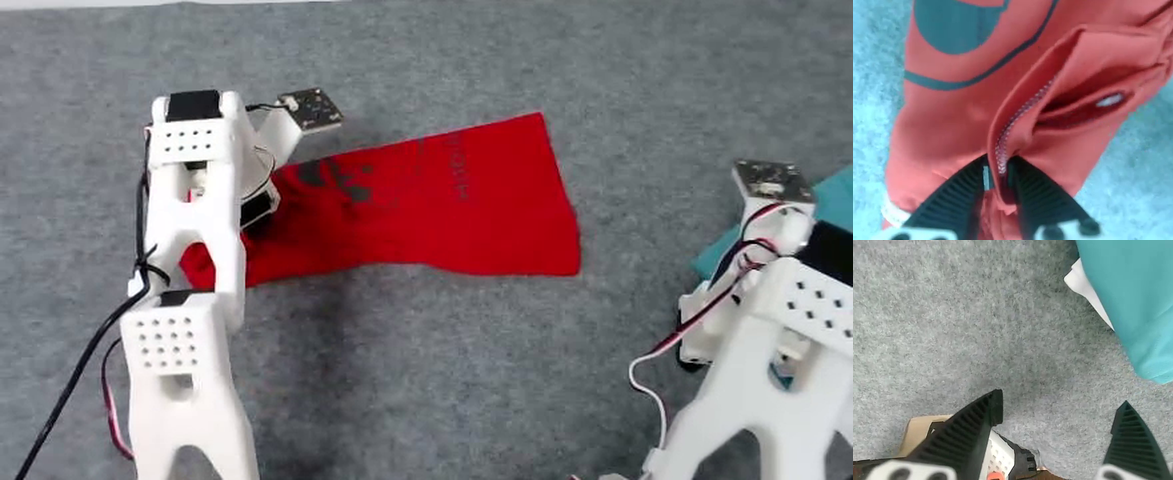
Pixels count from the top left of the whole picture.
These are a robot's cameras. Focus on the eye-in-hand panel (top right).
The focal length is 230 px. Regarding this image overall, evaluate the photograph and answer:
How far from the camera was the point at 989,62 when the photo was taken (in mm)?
111

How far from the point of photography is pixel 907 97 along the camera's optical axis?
0.118 m

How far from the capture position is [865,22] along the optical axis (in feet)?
0.354

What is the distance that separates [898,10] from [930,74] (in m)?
0.032

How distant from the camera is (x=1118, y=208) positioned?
15.8cm

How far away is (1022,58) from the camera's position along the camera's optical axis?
111 millimetres

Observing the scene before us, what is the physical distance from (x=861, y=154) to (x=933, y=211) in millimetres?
79

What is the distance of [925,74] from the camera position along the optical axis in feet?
0.364

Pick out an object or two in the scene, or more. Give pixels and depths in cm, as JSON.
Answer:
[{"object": "dark printed emblem", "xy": [958, 29], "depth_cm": 10.3}]

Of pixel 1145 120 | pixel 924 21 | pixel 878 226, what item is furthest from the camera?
pixel 878 226

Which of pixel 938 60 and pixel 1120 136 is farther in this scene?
pixel 1120 136

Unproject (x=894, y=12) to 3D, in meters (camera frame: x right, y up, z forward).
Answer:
(-0.055, 0.050, 0.107)

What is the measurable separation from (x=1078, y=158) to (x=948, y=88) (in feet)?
0.265

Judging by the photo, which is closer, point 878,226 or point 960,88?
point 960,88

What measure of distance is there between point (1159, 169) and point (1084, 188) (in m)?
0.048

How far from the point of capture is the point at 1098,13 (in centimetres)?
10.3

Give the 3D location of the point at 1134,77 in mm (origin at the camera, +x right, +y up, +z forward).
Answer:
(59, 21, 112)

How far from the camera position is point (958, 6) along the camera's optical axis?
9.9 centimetres
